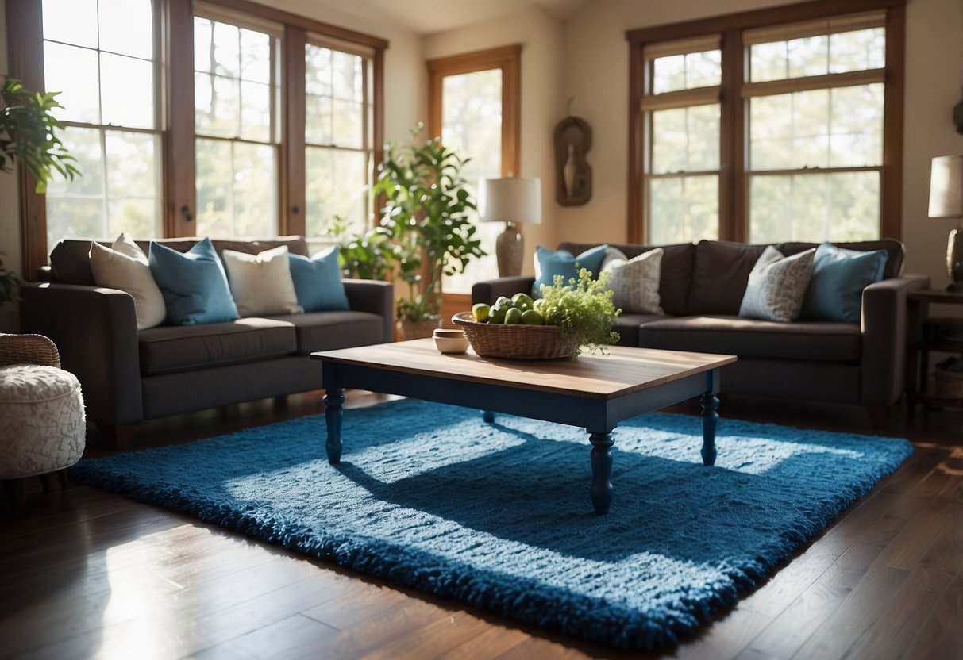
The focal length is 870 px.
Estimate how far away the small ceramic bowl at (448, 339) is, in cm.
349.0
